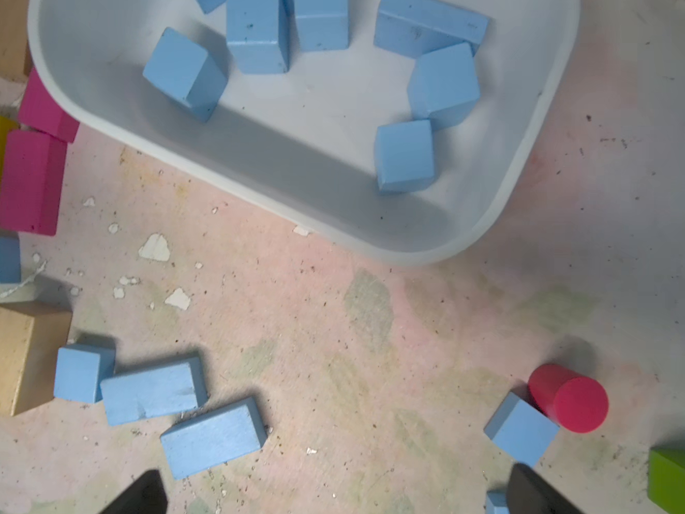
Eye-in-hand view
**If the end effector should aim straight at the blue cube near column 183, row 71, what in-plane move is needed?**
Left: 8.5 cm, up: 10.0 cm

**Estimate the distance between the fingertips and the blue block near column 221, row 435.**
About 14.8 cm

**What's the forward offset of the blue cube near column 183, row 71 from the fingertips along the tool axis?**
About 16.6 cm

